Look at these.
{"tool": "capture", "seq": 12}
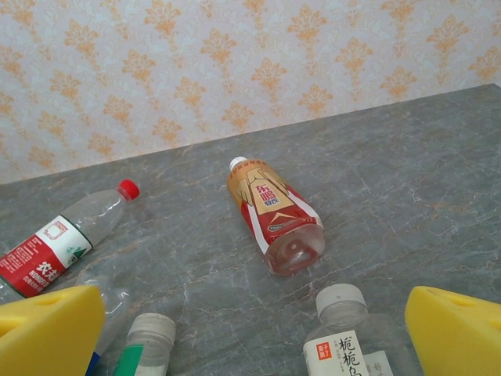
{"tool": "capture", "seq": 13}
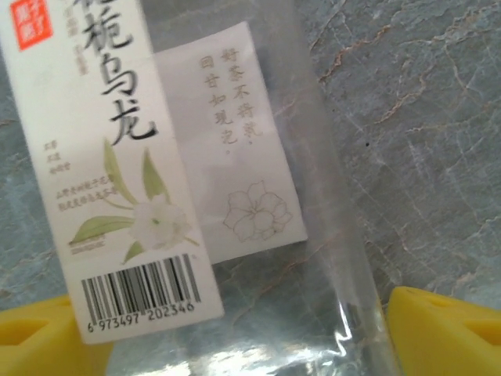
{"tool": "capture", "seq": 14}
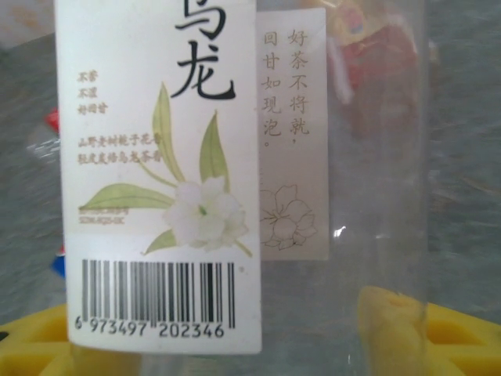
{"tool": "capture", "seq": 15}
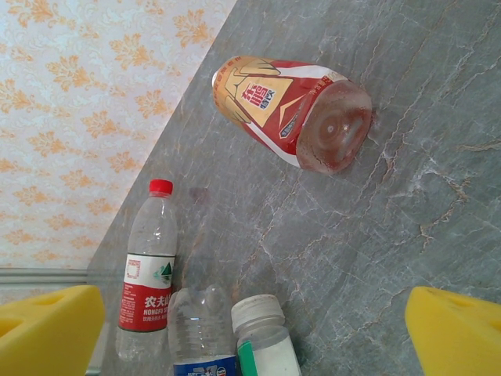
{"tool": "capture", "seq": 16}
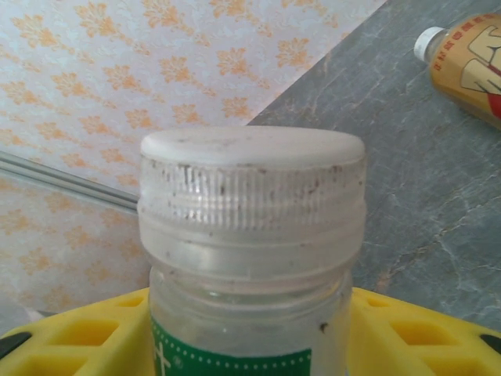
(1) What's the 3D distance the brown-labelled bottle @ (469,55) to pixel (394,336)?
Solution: around 23.8 centimetres
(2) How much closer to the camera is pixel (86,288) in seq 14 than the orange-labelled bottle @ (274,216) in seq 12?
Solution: 25.7 centimetres
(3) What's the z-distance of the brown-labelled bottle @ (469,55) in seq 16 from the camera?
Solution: around 21.9 centimetres
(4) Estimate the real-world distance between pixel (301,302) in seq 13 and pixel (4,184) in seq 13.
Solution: around 11.9 centimetres
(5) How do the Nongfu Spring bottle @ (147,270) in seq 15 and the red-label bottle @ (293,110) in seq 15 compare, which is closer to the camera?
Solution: the red-label bottle
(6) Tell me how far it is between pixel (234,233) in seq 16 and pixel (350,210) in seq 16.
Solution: around 2.5 centimetres
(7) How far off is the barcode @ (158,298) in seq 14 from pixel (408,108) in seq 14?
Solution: around 24.3 centimetres
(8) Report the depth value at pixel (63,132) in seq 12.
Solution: around 59.7 centimetres
